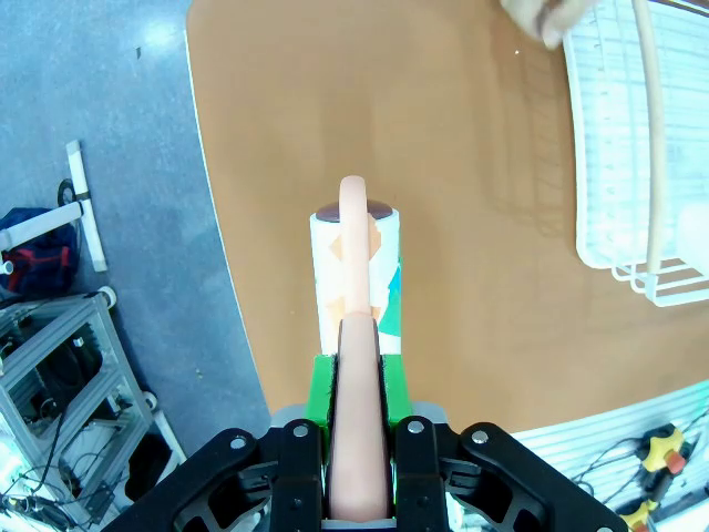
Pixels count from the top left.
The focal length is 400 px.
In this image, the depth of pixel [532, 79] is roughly 354 millimeters.
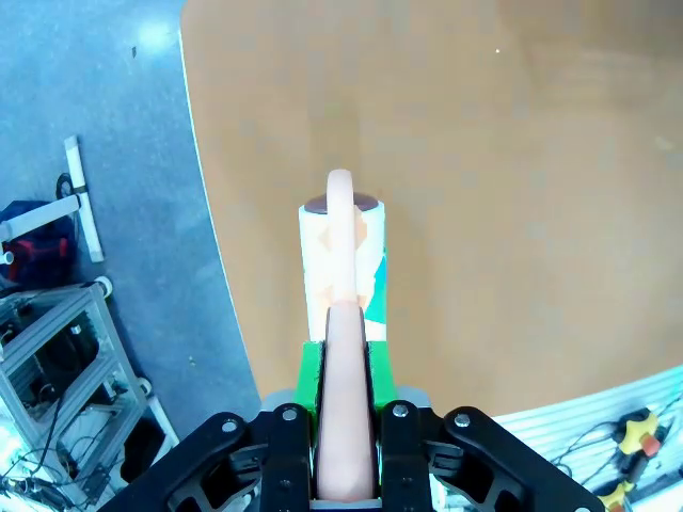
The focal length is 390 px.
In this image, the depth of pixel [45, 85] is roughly 1141 millimeters.
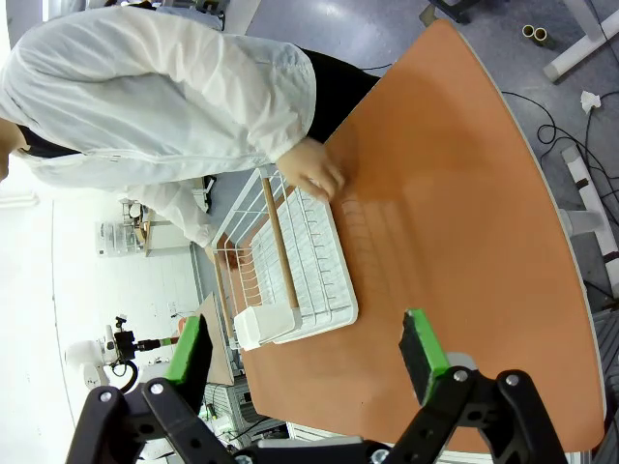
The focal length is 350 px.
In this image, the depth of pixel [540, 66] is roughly 942 millimeters.
